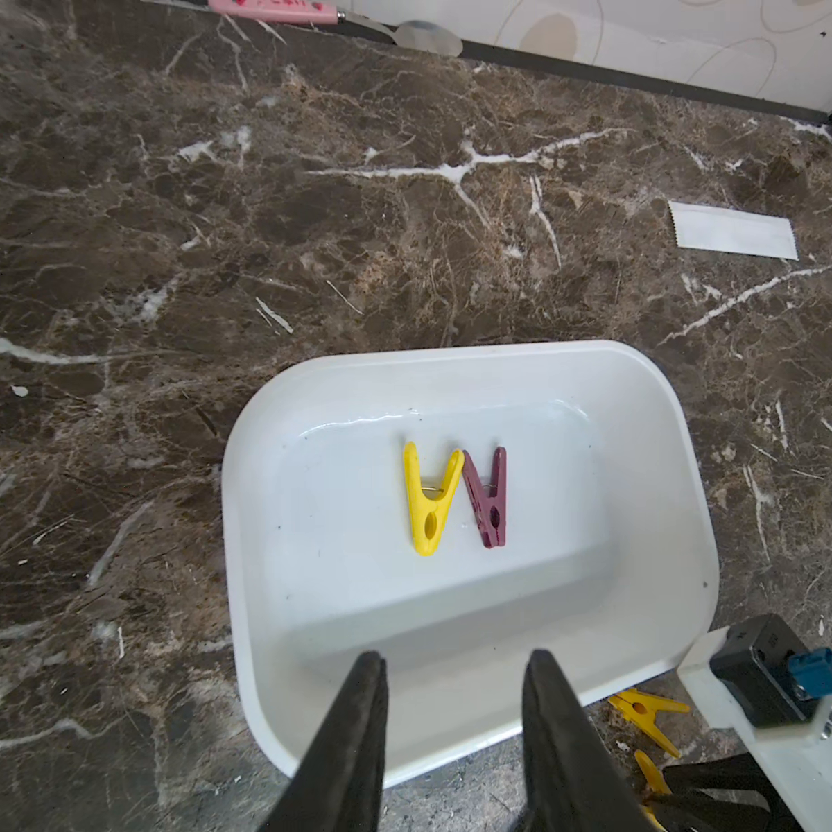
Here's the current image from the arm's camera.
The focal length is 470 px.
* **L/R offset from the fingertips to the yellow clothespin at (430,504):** 1.2 cm to the left
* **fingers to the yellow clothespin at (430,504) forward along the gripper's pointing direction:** 14.8 cm
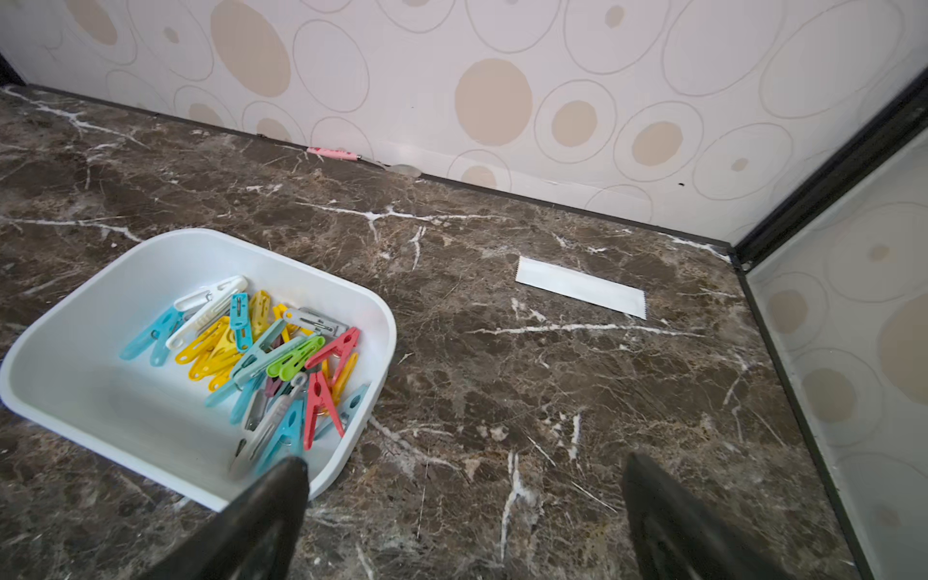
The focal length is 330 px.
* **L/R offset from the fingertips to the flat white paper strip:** 14.1 cm to the right
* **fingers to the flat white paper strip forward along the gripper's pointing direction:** 29.4 cm
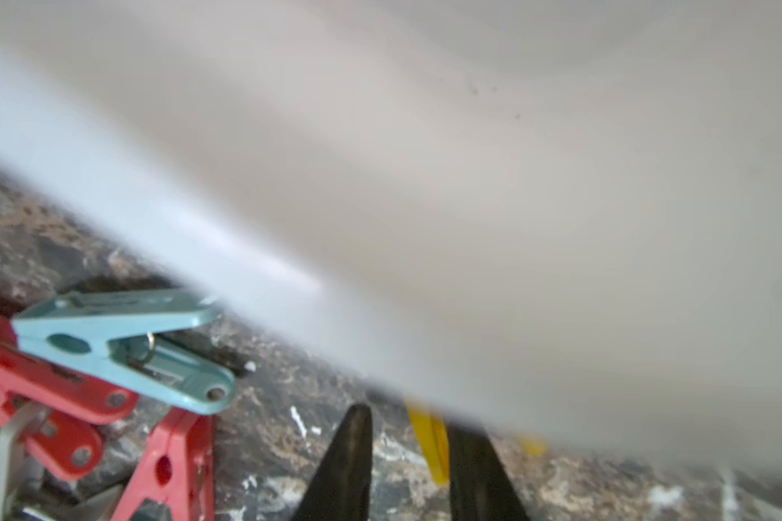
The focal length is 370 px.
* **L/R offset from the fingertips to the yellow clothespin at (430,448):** 0.5 cm to the right
